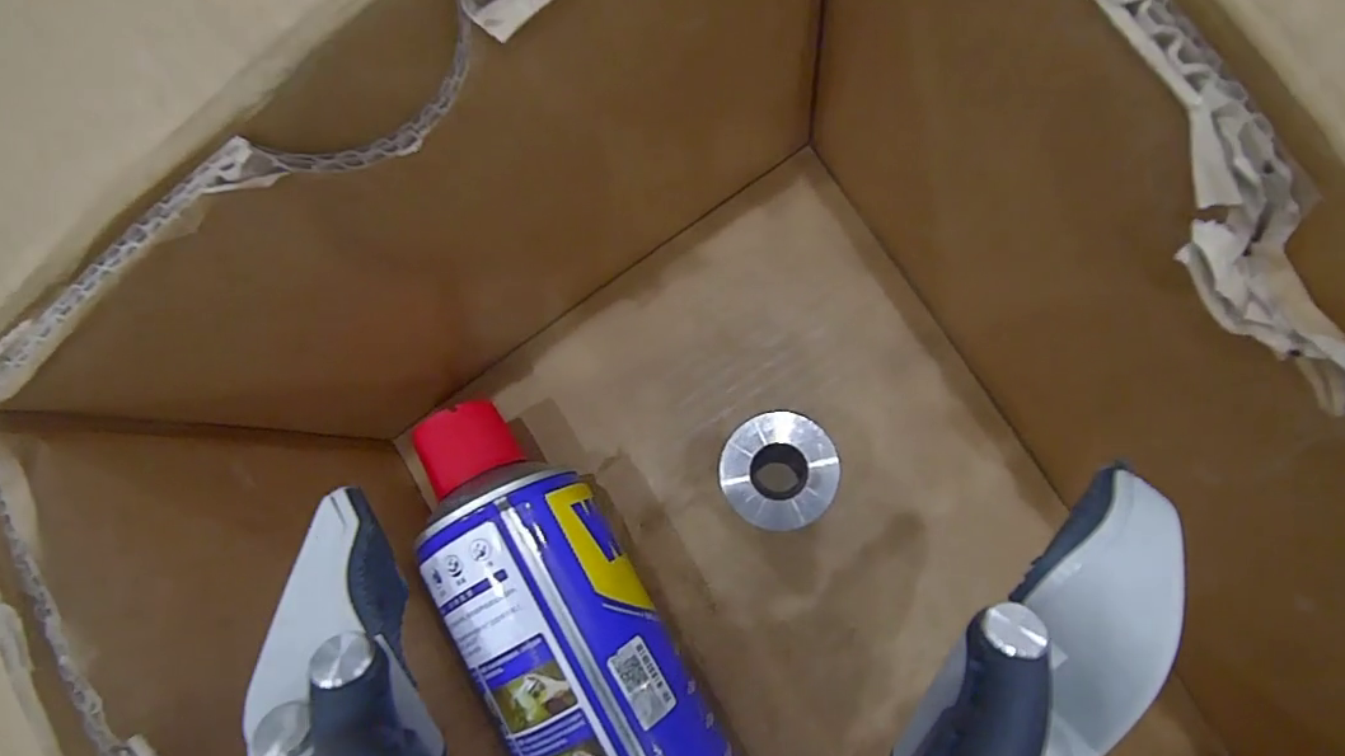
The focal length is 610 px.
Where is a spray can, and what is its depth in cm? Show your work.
Pixel: (571, 642)
Edges: (479, 689), (650, 597)
Apparent size = √((650 − 479)² + (689 − 597)²) = 194 px
True size ≈ 6.1 cm
Depth = focal length × true size / apparent size = 610 × 6.1 / 194 = 19.2 cm
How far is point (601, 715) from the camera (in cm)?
18.2
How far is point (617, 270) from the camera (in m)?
0.244
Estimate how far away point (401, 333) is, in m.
0.196
